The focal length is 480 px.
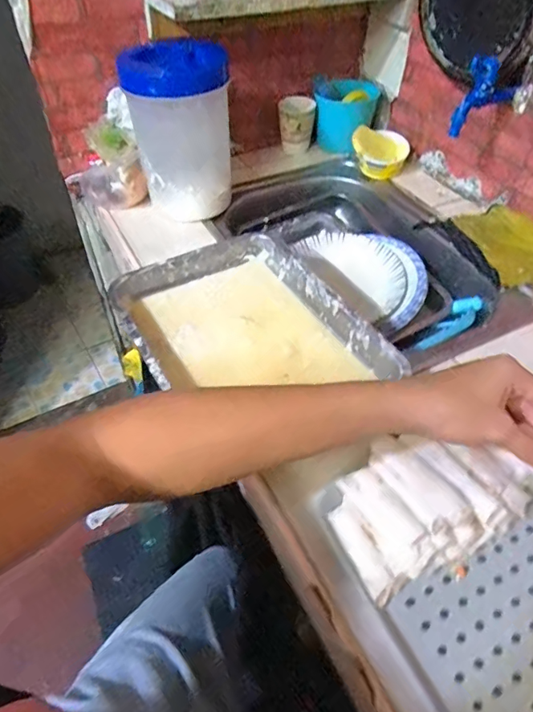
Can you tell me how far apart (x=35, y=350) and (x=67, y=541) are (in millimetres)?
602

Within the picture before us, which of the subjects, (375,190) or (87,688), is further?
(375,190)

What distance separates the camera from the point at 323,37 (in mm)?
952

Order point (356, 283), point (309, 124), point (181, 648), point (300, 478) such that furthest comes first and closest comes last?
1. point (309, 124)
2. point (356, 283)
3. point (181, 648)
4. point (300, 478)

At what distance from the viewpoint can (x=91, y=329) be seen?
1.56 metres

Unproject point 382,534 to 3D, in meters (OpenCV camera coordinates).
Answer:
(0.107, 0.165, 0.447)

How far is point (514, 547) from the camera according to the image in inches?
18.19

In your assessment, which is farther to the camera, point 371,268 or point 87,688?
point 371,268

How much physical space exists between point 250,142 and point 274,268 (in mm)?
439

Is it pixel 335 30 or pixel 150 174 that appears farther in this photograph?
pixel 335 30

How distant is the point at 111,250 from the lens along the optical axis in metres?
1.02

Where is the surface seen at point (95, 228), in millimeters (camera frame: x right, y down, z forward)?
(-351, -261, 989)

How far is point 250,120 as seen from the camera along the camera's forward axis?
3.254ft

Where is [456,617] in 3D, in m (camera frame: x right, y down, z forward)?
(0.166, 0.229, 0.423)

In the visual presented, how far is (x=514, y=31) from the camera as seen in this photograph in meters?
0.67

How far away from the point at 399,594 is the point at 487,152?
75.8cm

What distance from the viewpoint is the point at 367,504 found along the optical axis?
0.46 m

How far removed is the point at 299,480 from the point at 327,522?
0.160 ft

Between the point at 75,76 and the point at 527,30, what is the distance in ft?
2.41

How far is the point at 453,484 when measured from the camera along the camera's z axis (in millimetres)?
428

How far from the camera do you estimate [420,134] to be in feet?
3.15

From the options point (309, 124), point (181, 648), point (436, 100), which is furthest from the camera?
point (309, 124)

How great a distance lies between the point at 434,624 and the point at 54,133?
92.9 centimetres
